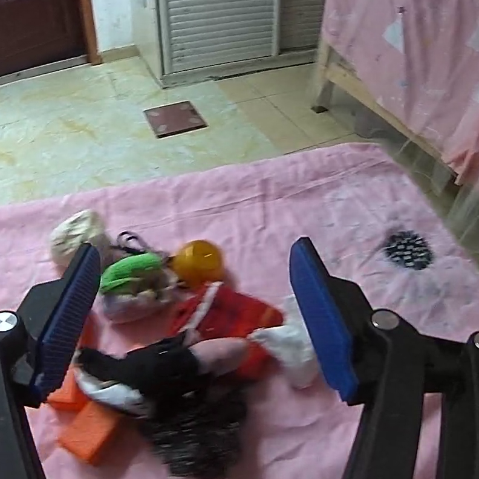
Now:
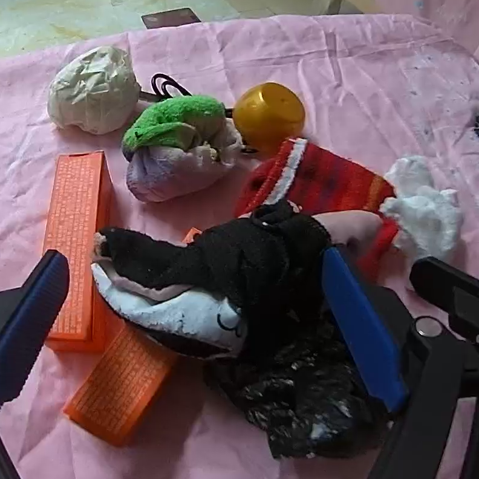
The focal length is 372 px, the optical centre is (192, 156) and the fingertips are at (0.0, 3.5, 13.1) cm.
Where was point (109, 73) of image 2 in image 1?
[88, 234]
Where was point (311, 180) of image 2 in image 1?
[220, 311]
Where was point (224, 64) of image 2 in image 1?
[176, 215]
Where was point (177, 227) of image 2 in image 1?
[132, 338]
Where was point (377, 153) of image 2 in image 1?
[283, 283]
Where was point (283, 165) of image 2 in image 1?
[200, 302]
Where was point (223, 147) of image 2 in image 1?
[162, 288]
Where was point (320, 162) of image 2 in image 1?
[226, 299]
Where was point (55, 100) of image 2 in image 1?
[54, 251]
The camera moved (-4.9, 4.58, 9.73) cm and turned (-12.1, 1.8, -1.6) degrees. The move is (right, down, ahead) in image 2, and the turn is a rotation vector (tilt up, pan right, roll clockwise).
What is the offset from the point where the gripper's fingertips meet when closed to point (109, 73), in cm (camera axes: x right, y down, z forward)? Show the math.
In image 1: (88, 234)
Lens distortion: too large to triangulate
Depth ≈ 20.3 cm
Right of the camera ≈ -4.7 cm
Down from the camera ≈ -4.7 cm
From the fingertips = (right, down, depth) - fingertips = (-4.7, -4.7, 20.3) - (0.0, 3.5, 13.1) = (-4.7, -8.2, 7.2) cm
Between the fingers? no
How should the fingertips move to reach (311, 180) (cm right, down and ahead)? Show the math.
In image 1: (220, 311)
Lens distortion: large, but it has little effect on this depth
With the camera's turn undone = (220, 311) rotated by (12.1, -1.8, 1.6) degrees = (204, 225)
Shift in x = 204 - 311 = -107 px
Pixels from centre = 204 - 192 = 12 px
Depth = (focal length * move right - pixels from centre * move ahead) / shift = (372 * (-4.9) - 12 * 9.73) / (-107) = (-1822.8 - 116.76) / (-107) = -1939.56 / (-107) = 18.1 cm
Right of the camera ≈ 6.0 cm
Down from the camera ≈ 1.2 cm
From the fingertips = (right, down, depth) - fingertips = (6.0, 1.2, 18.1) - (0.0, 3.5, 13.1) = (6.0, -2.3, 5.0) cm
Between the fingers? no
